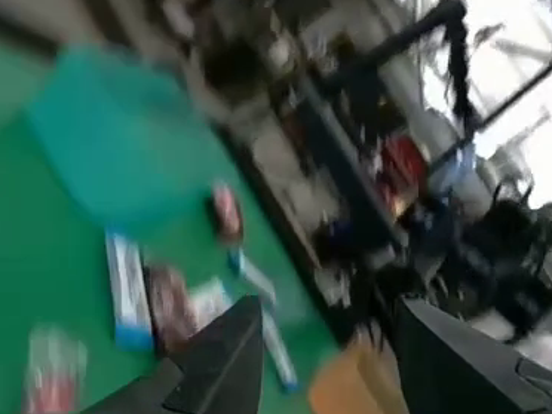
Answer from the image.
whether pixel (442, 355) is farther from the viewer than pixel (454, 165)
True or false?
False.
Depth check: which is nearer the camera, pixel (413, 110) or pixel (235, 407)?
Pixel (235, 407).
What distance is there between pixel (488, 284) and pixel (454, 165) (cm)?
Around 50.3 cm.
I want to know how far pixel (218, 300) is from the camera. Give it in cm.
Around 44.6 cm.
distance camera pixel (488, 284)
Give it in cm.
Around 49.1 cm.
From where this photo was taken, how far away is pixel (494, 58) (cm)?
Around 412.7 cm.
What's the distance between pixel (442, 355) and pixel (218, 300) (cm)?
Around 38.2 cm.
